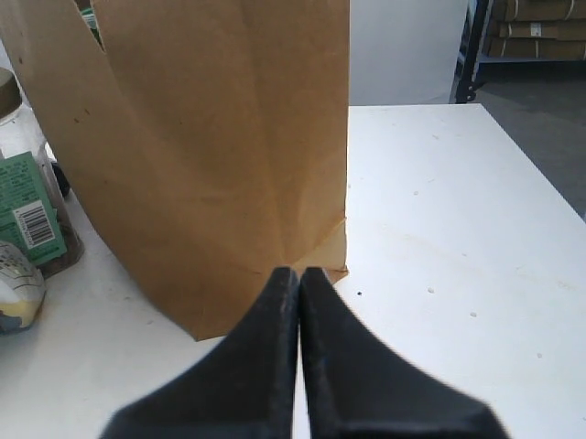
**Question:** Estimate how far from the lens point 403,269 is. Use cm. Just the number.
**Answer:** 39.6

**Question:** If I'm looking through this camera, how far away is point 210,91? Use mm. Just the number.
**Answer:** 232

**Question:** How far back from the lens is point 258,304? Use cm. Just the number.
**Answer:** 9.4

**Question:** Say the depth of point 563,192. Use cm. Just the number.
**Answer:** 198.1

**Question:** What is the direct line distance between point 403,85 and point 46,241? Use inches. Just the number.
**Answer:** 28.5

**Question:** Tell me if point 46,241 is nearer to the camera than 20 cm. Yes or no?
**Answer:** No.

